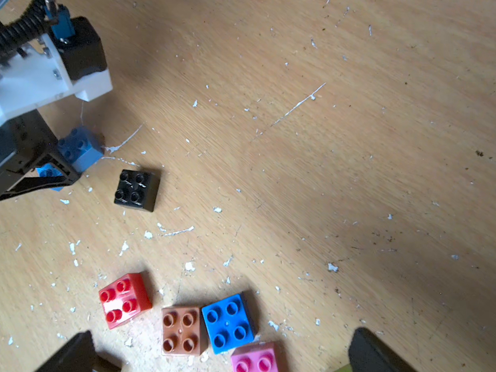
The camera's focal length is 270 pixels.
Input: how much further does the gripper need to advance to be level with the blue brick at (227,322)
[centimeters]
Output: 7.5 centimeters
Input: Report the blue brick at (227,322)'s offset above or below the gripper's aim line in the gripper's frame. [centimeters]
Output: Down by 8.1 centimeters
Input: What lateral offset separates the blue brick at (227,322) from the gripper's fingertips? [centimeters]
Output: Right by 0.8 centimeters
